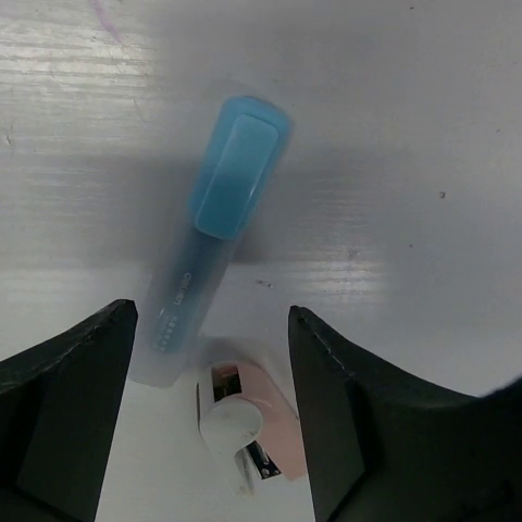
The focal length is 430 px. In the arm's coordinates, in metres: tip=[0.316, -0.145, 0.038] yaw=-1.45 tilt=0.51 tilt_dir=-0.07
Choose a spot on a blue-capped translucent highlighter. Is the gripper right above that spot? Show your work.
Blue-capped translucent highlighter: pixel (251, 133)
Where the gripper would land: (206, 291)
Gap right in the image ≈ 0.014 m
Gap up in the image ≈ 0.060 m
Image right, in the arm's axes = (cos(yaw), sin(yaw)) = (cos(-1.45), sin(-1.45)) = (0.121, -0.993)
Image up, in the arm's axes = (-sin(yaw), cos(yaw)) = (0.993, 0.121)
Move = gap right × image right + gap up × image up = 0.014 × (0.121, -0.993) + 0.060 × (0.993, 0.121) = (0.061, -0.007) m
New position = tip + move = (0.316, -0.145) + (0.061, -0.007) = (0.377, -0.152) m
Length of the move = √(0.061² + (-0.007)²) = 0.061 m
Lined up (within 0.02 m)? 0.061 ≥ 0.02, so no
